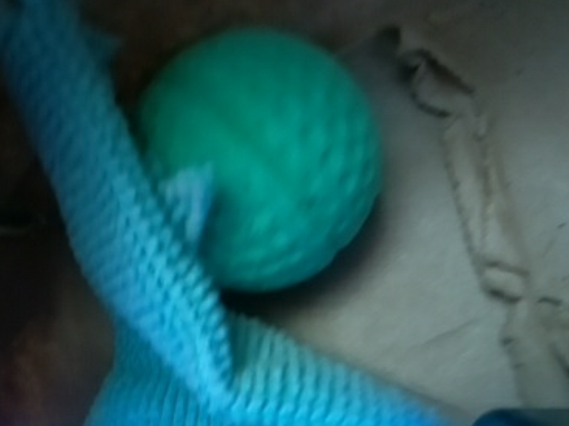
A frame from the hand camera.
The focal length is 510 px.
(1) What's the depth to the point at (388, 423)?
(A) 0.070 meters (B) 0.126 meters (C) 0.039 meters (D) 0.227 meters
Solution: A
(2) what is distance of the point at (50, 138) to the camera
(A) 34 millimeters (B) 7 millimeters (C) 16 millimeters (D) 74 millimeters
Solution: D
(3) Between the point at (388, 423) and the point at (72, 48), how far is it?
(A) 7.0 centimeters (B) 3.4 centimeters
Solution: A
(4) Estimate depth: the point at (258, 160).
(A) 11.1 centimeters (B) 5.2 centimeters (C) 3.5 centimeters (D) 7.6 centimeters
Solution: D
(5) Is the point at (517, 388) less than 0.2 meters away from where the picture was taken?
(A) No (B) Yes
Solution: B
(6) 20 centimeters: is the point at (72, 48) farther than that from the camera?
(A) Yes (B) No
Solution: B
